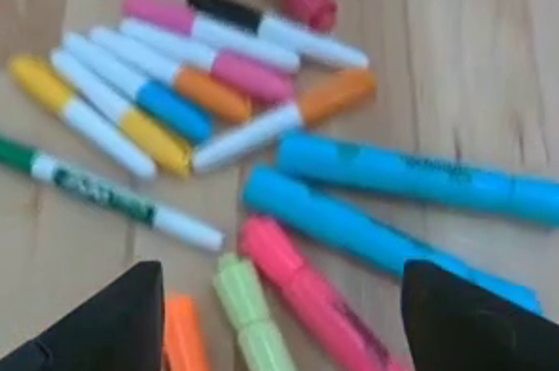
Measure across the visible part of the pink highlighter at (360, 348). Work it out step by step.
Actual span ≈ 1.8 cm
Edges: (340, 366), (376, 335)
Apparent span = √((376 − 340)² + (366 − 335)²) = 48 px
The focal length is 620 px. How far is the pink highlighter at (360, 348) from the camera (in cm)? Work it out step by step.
Distance = focal length × actual span ÷ apparent span = 620 × 1.8 ÷ 48 = 23.2 cm
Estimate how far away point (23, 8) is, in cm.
30.4
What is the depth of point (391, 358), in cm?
22.7
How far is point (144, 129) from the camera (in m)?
0.267
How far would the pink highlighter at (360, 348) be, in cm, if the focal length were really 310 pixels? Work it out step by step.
Distance = focal length × actual span ÷ apparent span = 310 × 1.8 ÷ 48 = 11.6 cm
